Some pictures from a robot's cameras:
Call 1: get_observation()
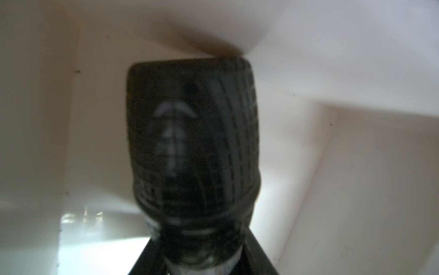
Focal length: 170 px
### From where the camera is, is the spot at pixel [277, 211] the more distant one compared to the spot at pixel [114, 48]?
yes

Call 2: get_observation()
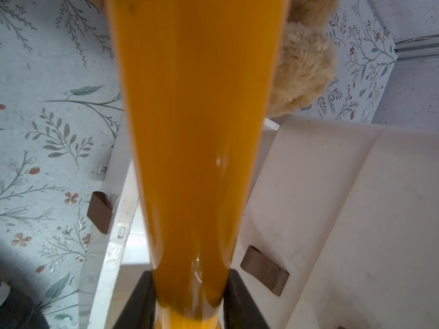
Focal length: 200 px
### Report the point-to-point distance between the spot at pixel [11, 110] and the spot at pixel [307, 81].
around 0.221 m

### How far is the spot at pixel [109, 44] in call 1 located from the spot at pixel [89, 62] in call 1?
around 0.010 m

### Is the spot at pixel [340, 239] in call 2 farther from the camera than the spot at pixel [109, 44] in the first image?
yes

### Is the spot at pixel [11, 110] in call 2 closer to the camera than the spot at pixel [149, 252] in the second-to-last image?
no

